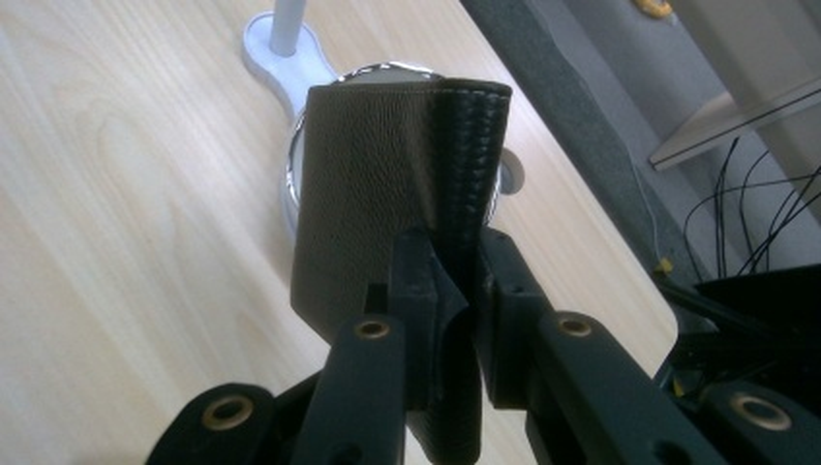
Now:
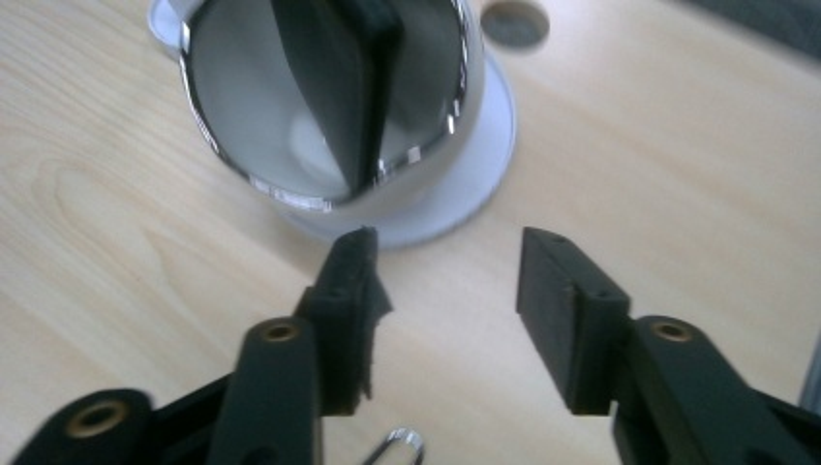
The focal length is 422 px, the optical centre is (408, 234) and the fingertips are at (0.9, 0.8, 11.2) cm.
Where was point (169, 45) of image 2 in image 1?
[254, 62]
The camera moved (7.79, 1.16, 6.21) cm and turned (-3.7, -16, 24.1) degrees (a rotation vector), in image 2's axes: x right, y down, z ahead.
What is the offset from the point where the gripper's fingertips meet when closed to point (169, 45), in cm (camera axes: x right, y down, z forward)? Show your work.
In image 1: (254, 62)
Lens distortion: small
With the camera's turn undone = (254, 62) rotated by (3.7, 16, -24.1) degrees = (315, 96)
Parallax in x = 315 - 169 = 146 px
Pixels from centre = 315 - 408 = -93 px
Depth = (focal length * move right - pixels from centre * move ahead) / parallax = (422 * 7.79 - (-93) * 6.21) / 146 = (3287.38 - (-577.53)) / 146 = 3864.91 / 146 = 26.5 cm
Right of the camera ≈ -15.2 cm
Down from the camera ≈ -12.0 cm
Offset = (right, down, depth) - fingertips = (-15.2, -12.0, 26.5) - (0.9, 0.8, 11.2) = (-16.1, -12.8, 15.3) cm
Is that point where the fingertips would close? no
